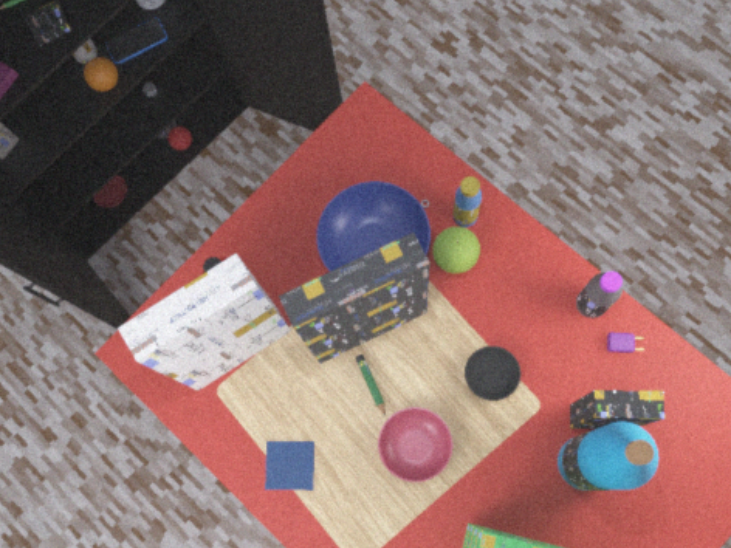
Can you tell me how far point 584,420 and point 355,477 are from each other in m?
0.38

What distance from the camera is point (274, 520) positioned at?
1203 millimetres

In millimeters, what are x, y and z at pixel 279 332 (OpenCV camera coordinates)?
(-144, 98, 1258)

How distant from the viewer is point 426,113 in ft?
8.02

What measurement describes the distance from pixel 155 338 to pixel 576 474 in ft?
2.06

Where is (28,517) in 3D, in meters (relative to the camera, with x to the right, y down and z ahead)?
(-0.996, 0.721, 2.162)

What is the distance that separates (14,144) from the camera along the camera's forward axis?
6.431 feet

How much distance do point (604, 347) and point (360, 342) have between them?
0.41m

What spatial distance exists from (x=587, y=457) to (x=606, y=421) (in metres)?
0.12

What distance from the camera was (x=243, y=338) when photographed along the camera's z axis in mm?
1176

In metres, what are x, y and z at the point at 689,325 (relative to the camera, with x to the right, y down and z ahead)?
(0.941, 0.153, 2.196)

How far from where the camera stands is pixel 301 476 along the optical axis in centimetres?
121.6

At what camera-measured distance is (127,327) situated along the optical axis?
101.1 cm

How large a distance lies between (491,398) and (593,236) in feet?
4.00

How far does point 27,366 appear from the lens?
2296 millimetres

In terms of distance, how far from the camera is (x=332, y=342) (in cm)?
117.4

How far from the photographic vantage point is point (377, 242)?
132.5 cm
